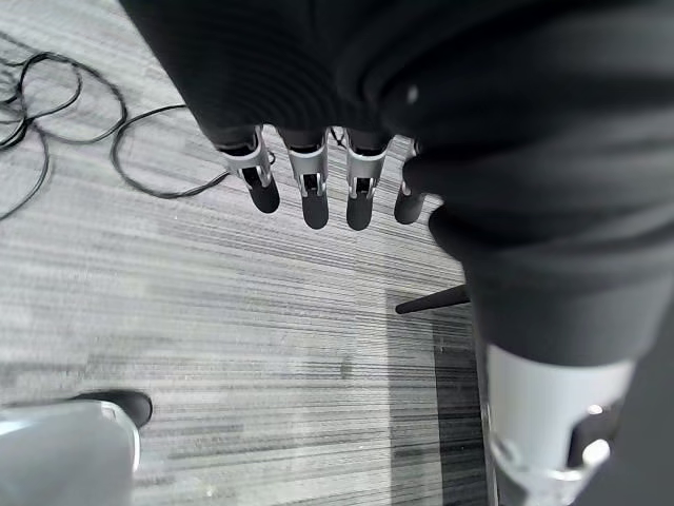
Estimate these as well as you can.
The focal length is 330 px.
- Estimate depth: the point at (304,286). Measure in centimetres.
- The camera is 66.4 centimetres from the point at (304,286).
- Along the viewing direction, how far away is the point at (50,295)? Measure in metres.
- Roughly 0.488 metres from the viewpoint.
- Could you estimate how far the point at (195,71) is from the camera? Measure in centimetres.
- About 7.0 centimetres from the camera.
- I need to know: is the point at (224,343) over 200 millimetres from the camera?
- yes
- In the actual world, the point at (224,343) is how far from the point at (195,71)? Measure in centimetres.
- I'd say 56.5 centimetres.
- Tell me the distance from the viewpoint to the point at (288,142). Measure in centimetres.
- The point at (288,142) sits about 13.3 centimetres away.
